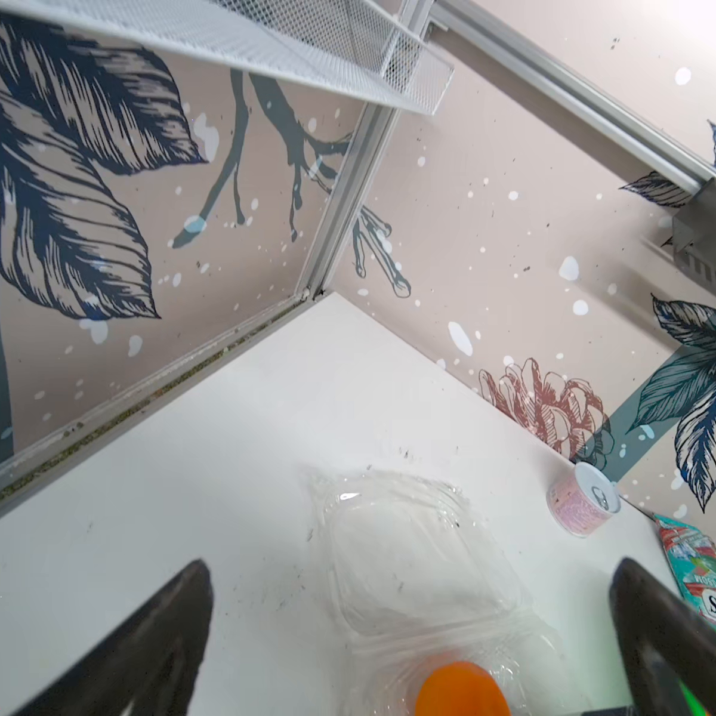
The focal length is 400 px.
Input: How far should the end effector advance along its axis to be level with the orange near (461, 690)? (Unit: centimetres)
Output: Roughly 9.8 cm.
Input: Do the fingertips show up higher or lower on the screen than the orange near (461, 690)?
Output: Higher.
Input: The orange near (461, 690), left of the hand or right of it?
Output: Right.
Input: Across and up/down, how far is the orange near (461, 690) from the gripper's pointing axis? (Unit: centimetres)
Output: Right: 3.9 cm, down: 25.9 cm.
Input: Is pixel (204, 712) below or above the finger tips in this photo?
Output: Below.
